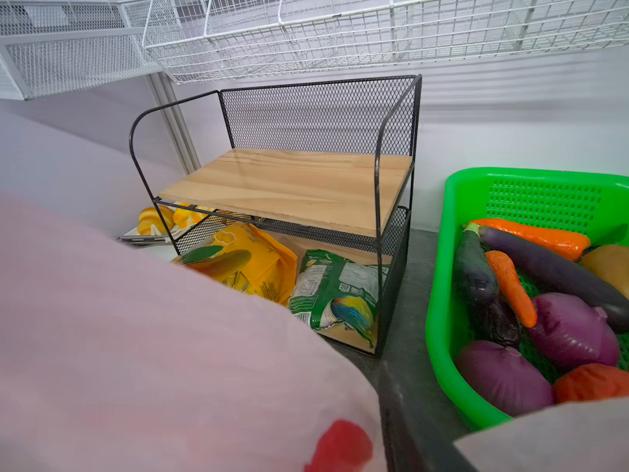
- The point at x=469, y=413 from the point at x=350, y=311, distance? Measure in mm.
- Roughly 128 mm in a straight line.
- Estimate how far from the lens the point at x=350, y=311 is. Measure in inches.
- Looks like 11 in.
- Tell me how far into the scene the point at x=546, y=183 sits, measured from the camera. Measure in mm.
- The depth is 383 mm.
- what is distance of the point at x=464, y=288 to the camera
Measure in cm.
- The point at x=464, y=288 sits about 27 cm away.
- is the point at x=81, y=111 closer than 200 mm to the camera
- No
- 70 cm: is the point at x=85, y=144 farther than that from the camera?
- No
